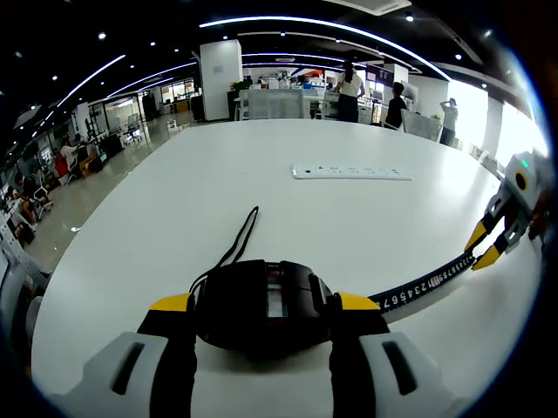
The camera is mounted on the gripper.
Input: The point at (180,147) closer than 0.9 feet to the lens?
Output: Nope
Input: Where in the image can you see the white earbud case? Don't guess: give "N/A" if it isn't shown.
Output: N/A
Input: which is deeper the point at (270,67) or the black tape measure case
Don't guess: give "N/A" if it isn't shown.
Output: The point at (270,67)
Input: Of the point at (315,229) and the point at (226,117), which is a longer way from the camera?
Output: The point at (226,117)
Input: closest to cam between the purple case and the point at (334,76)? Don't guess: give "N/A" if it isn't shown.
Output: N/A
